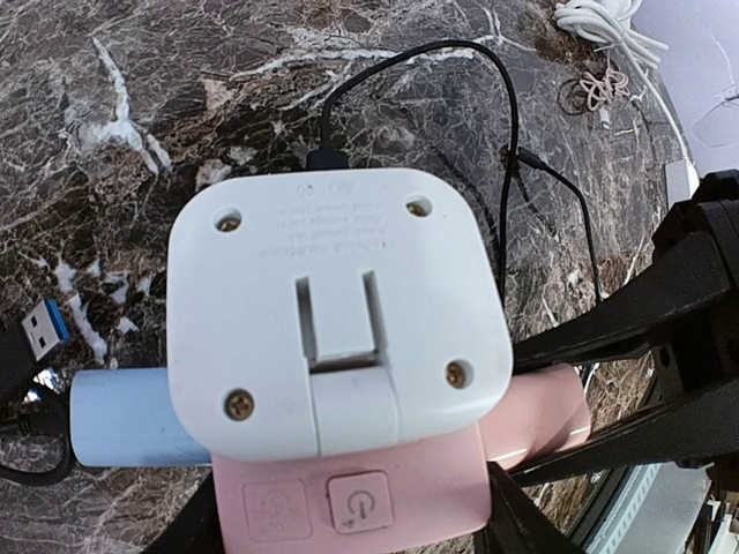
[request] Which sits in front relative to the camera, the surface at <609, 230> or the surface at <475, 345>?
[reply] Closer: the surface at <475, 345>
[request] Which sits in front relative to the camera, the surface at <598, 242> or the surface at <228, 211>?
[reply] Closer: the surface at <228, 211>
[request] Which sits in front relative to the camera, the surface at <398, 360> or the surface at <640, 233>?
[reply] Closer: the surface at <398, 360>
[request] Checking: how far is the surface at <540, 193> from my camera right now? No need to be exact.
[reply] 23cm.
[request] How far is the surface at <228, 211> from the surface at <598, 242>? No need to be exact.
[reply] roughly 27cm
